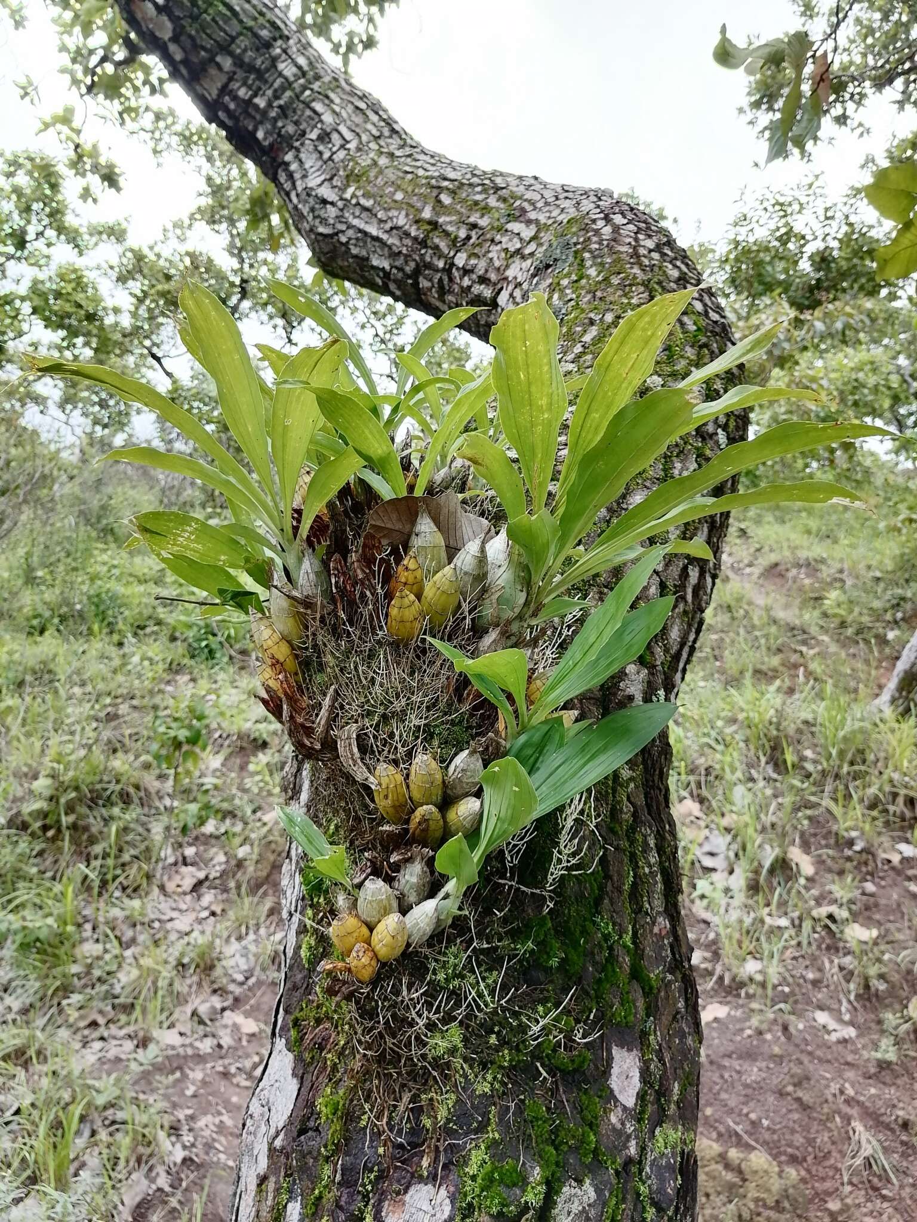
Q1. Looking at this photo, what's the depth of the green orchid leaf near column 701, row 511?
A1. I'd say 51.5 cm.

